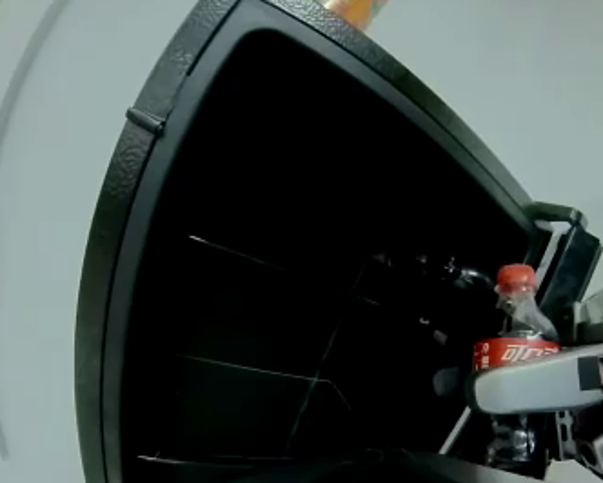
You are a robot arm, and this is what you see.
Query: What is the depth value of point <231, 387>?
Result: 48.3 cm
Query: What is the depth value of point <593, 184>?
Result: 41.6 cm
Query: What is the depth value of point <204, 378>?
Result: 46.6 cm
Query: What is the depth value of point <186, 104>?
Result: 15.1 cm
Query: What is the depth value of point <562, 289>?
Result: 19.9 cm
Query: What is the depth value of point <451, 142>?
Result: 19.5 cm
